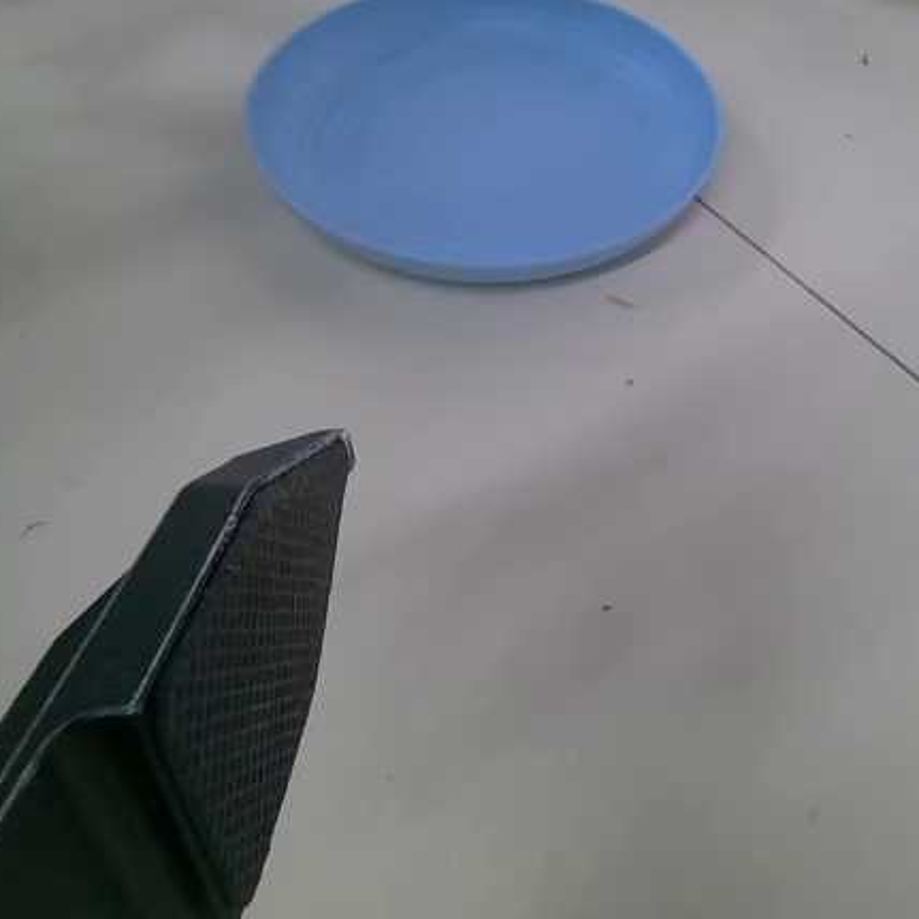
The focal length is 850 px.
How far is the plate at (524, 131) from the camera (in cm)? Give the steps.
True size ≈ 20.1 cm
Opposite edges: (250, 131), (719, 131)
Size in the image = 719 - 250 = 469 px
Distance = focal length · true size / size in the image = 850 · 20.1 / 469 = 36.4 cm
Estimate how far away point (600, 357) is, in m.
0.313
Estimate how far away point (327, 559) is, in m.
0.094
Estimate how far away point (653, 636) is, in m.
0.245
